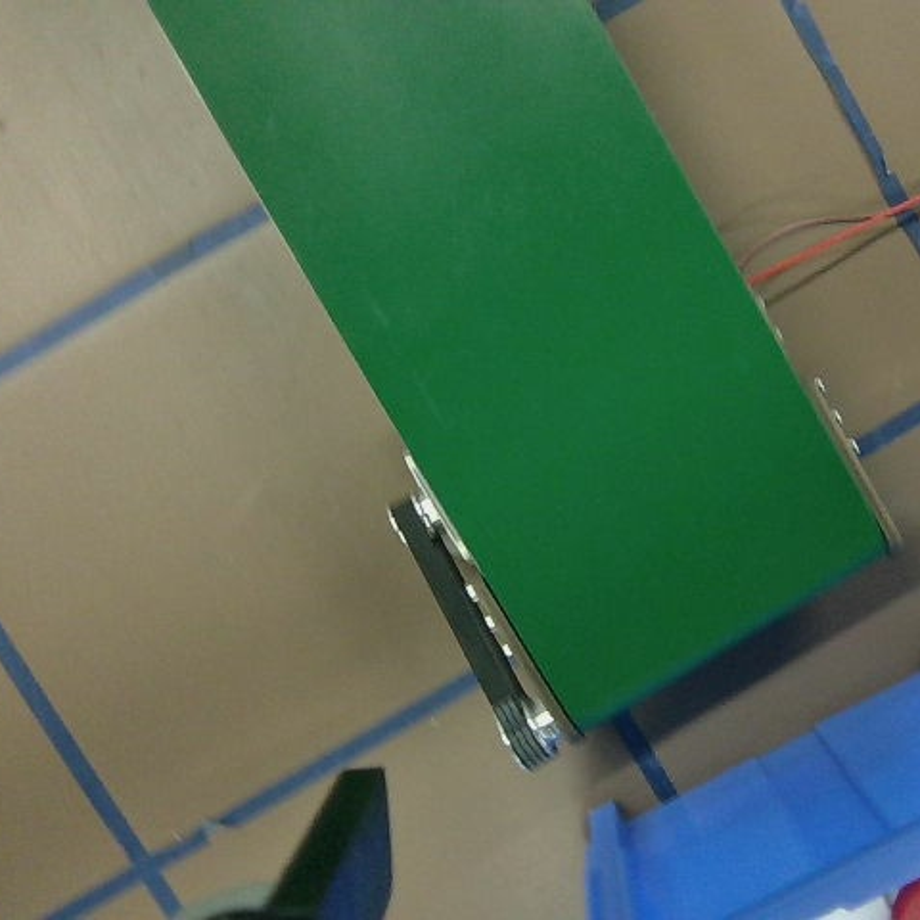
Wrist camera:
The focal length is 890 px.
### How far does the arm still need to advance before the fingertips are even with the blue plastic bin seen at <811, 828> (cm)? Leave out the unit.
17.9

